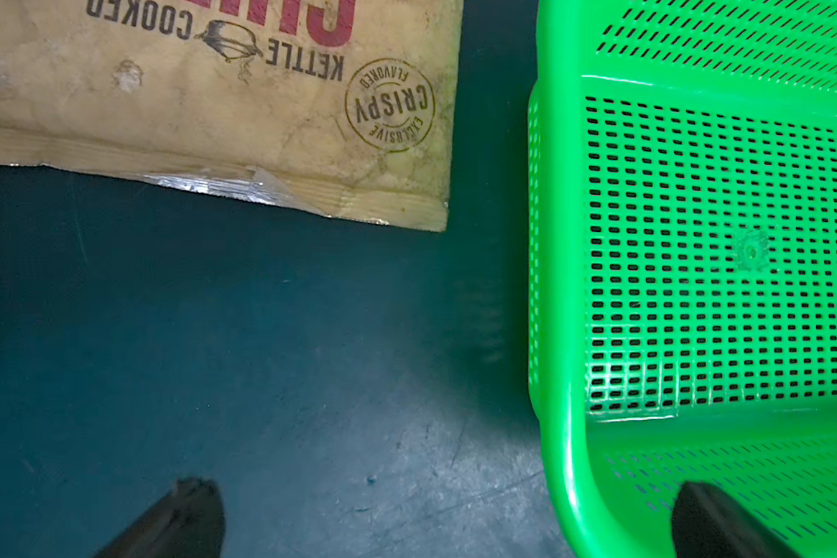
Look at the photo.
move to the tan CHIPS bag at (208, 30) in tool frame: 10.6 cm left, 6.9 cm up, 16.8 cm forward.
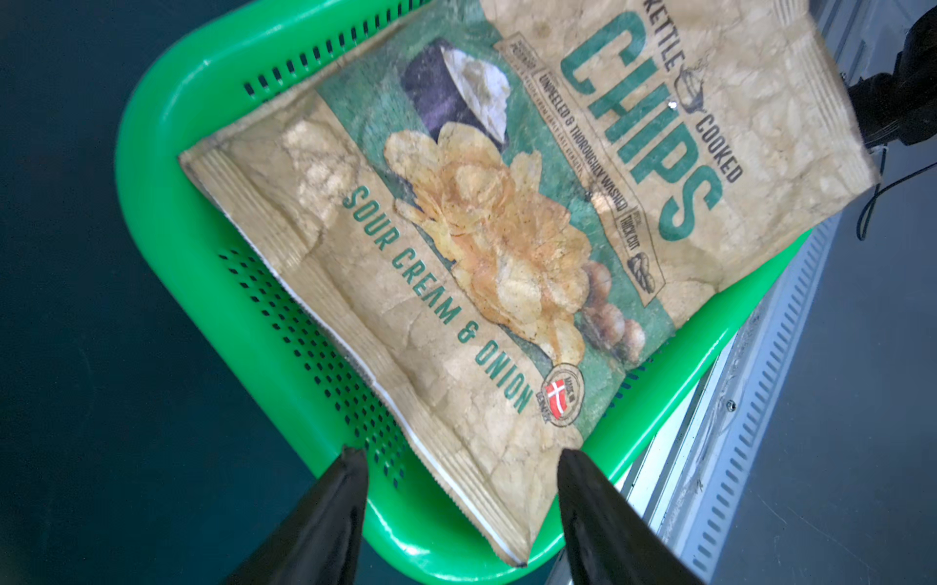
move to the bag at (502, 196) in tool frame: 1.9 cm right, 5.1 cm up, 9.9 cm forward.
